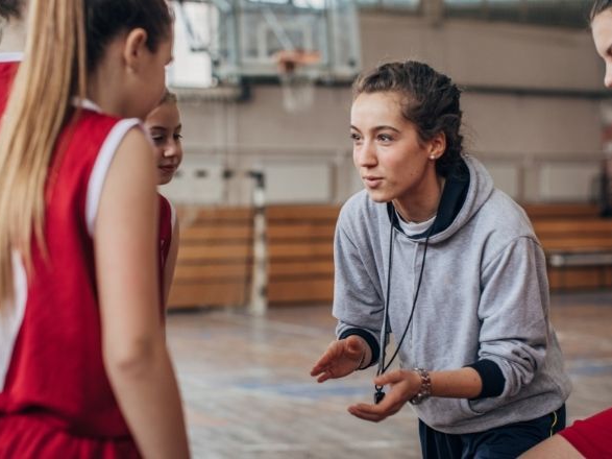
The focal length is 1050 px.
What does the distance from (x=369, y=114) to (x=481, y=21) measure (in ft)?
47.1

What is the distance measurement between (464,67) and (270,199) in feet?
12.3

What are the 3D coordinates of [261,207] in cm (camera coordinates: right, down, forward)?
(-61, -31, 1431)

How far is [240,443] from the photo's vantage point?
554cm

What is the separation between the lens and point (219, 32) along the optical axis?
44.2ft

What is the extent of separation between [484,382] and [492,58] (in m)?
14.6

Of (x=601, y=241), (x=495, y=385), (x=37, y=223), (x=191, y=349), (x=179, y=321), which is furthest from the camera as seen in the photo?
(x=601, y=241)

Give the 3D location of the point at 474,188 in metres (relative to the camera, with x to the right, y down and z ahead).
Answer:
(0.40, -0.10, 2.49)

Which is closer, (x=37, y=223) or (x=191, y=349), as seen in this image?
(x=37, y=223)

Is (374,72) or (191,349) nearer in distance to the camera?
(374,72)

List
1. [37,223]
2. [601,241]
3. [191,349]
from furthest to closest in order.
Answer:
1. [601,241]
2. [191,349]
3. [37,223]

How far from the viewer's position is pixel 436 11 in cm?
1590

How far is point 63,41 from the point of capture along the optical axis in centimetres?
155

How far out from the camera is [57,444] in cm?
153

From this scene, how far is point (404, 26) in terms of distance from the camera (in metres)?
15.7

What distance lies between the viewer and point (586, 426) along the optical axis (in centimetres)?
237

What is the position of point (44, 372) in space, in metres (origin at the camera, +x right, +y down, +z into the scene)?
(-0.38, 0.21, 1.52)

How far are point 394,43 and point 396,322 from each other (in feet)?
43.9

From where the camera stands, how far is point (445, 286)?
2.47 metres

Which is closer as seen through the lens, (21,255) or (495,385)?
(21,255)

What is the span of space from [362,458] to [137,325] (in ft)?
12.5

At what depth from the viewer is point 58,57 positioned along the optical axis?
1548mm

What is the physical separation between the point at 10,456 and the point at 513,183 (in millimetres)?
15562
